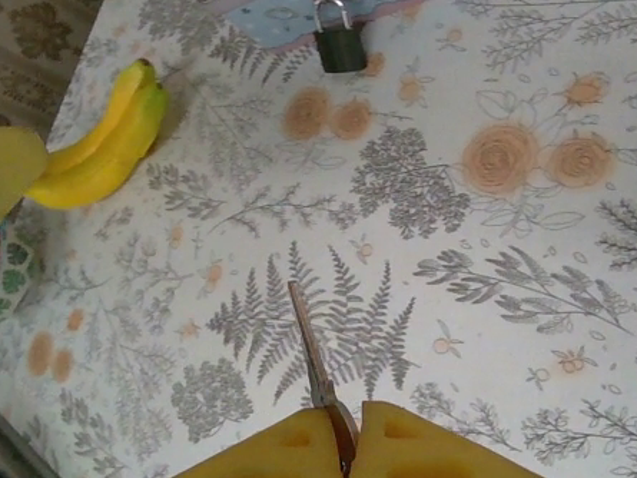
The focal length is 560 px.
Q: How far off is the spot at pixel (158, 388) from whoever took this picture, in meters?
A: 0.409 m
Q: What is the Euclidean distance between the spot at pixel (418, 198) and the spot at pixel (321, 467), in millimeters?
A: 261 mm
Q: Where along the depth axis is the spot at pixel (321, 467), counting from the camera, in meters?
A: 0.072 m
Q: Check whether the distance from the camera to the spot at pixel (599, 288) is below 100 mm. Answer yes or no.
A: no
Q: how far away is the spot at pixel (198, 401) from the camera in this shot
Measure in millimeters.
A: 382 mm
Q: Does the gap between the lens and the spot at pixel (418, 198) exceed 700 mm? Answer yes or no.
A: no
